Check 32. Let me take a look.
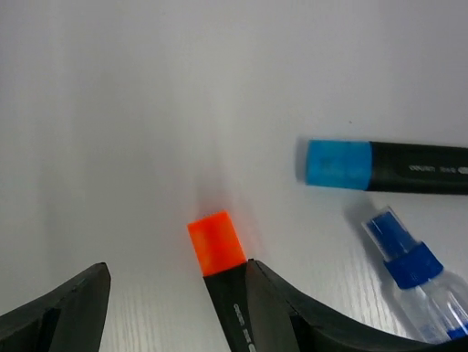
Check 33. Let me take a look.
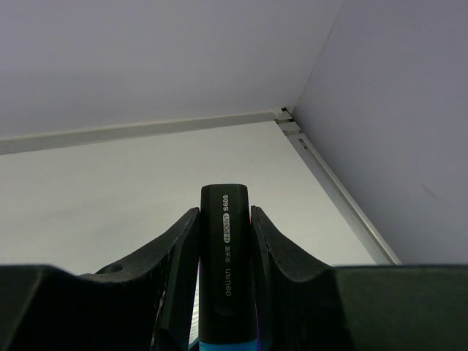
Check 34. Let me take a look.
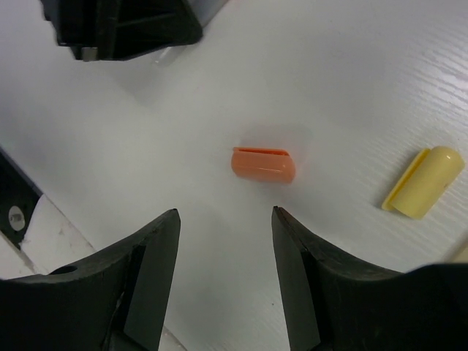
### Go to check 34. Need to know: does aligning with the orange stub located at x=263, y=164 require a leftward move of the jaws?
no

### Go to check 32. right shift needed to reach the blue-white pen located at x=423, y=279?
yes

